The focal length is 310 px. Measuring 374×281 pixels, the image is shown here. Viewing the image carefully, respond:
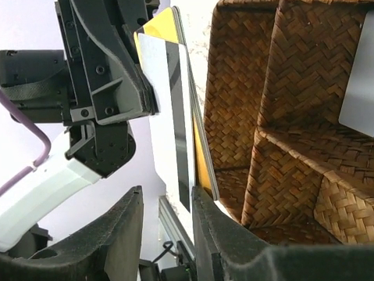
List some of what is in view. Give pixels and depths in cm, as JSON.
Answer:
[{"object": "brown woven tray", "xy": [294, 126], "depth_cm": 24.9}]

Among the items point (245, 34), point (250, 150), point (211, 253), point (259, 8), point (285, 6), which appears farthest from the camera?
point (250, 150)

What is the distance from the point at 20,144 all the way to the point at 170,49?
2.371 ft

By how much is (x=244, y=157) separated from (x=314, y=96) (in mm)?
146

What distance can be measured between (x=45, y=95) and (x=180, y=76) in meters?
0.206

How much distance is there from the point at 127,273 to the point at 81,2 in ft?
0.603

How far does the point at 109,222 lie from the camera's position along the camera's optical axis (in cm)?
9.5

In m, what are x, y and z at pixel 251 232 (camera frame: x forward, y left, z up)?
(0.272, -0.058, -0.082)

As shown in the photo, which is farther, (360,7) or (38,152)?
(38,152)

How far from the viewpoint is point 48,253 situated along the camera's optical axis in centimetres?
6.8

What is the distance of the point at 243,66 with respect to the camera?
335 millimetres

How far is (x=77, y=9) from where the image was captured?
20.5cm

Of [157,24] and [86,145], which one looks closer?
[157,24]

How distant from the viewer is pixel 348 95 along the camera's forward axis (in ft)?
0.811

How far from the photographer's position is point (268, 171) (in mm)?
259

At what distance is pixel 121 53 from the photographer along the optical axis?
0.184 meters

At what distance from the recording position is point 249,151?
377mm

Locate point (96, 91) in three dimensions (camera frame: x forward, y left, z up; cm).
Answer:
(21.6, 6.4, 3.4)
